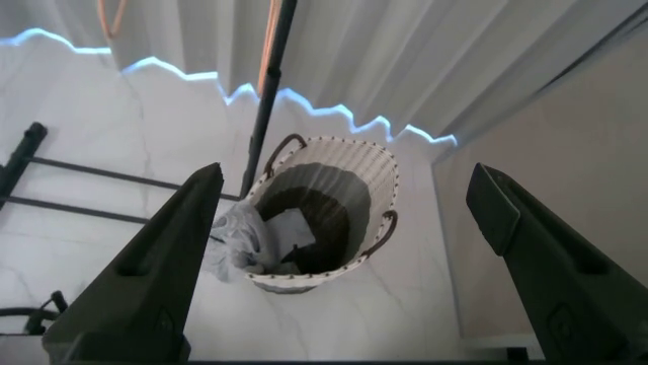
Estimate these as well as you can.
(1) Checking: how far is the point at column 96, row 183 from the point at column 287, row 237 in cm?
Solution: 66.1cm
(2) Pick the farther one: the point at column 471, row 284 or the point at column 33, row 215.
Solution: the point at column 471, row 284
(3) The point at column 396, row 88 farther than the point at column 96, row 183 by in cm?
Solution: 24.4cm
(4) What distance is the point at column 287, row 237 from the camera at in cm?
Solution: 115.2cm
(5) The point at column 26, row 92 — depth in cm?
Solution: 114.2cm
